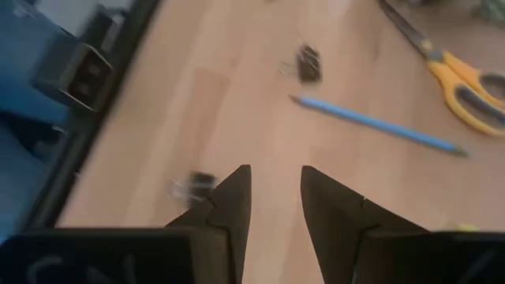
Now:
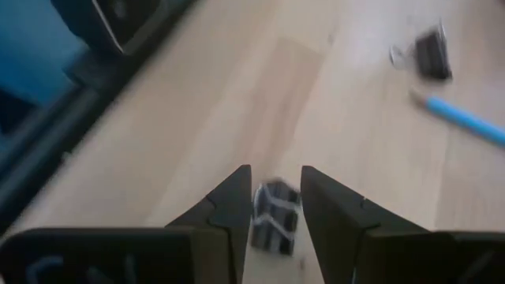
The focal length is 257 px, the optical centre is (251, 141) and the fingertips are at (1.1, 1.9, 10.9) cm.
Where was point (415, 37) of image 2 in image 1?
[296, 51]
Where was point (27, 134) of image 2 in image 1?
[53, 166]
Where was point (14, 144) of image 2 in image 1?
[48, 173]
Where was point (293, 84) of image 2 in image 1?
[209, 103]
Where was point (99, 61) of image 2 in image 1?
[80, 116]
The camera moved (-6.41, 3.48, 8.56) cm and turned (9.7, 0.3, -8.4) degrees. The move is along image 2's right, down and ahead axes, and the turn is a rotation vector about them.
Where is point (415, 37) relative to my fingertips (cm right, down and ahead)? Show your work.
Match in image 1: (296, 51)
Lens distortion: small
Corrected for the turn = (296, 51) rotated by (-9.7, -0.3, 8.4) degrees = (302, 104)
Disparity in x = 302 - 415 = -113 px
Pixels from centre = 302 - 251 = 51 px
Depth = (focal length * move right - pixels from centre * move ahead) / disparity = (257 * (-6.41) - 51 * 8.56) / (-113) = (-1647.37 - 436.56) / (-113) = -2083.93 / (-113) = 18.4 cm
Right of the camera: about 11.9 cm
Down from the camera: about -7.6 cm
Offset = (right, down, depth) - fingertips = (11.9, -7.6, 18.4) - (1.1, 1.9, 10.9) = (10.8, -9.5, 7.5) cm
Between the fingers? no
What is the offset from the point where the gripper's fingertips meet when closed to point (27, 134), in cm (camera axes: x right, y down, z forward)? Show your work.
Match in image 1: (53, 166)
Lens distortion: small
Corrected for the turn = (53, 166) rotated by (-9.7, -0.3, 8.4) degrees = (42, 181)
Disparity in y = 181 - 134 = 47 px
Pixels from centre = 181 - 141 = 40 px
Depth = (focal length * move down - pixels from centre * move ahead) / disparity = (257 * 3.48 - 40 * 8.56) / 47 = (894.36 - 342.4) / 47 = 551.96 / 47 = 11.7 cm
Right of the camera = (x - centre x) * depth / focal length = (27 - 251) * 11.7 / 257 = -10.2 cm
Down from the camera = (y - centre y) * depth / focal length = (134 - 141) * 11.7 / 257 = -0.3 cm
Offset = (right, down, depth) - fingertips = (-10.2, -0.3, 11.7) - (1.1, 1.9, 10.9) = (-11.3, -2.2, 0.8) cm
Between the fingers? no
